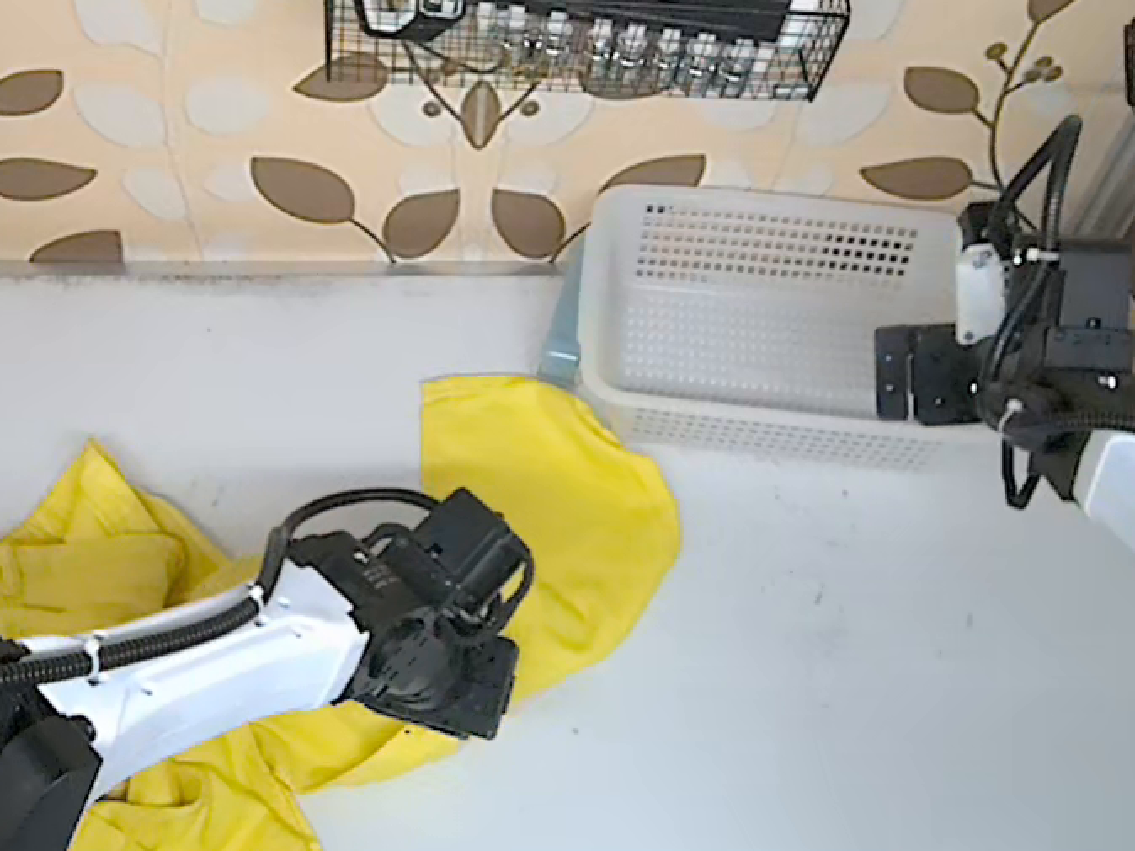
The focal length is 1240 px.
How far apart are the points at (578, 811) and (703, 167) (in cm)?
60.5
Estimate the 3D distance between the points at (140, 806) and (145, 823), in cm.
1.3
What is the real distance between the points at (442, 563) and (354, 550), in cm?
5.9
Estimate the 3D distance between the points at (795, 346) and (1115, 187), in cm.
33.0
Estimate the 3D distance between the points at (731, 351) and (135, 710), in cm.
80.6
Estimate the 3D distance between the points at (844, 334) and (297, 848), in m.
0.70
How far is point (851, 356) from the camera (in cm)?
116.4
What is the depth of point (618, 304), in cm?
119.2
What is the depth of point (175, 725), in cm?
53.1
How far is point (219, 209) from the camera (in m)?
1.22
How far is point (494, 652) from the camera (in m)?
0.78
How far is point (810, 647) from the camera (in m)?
0.98
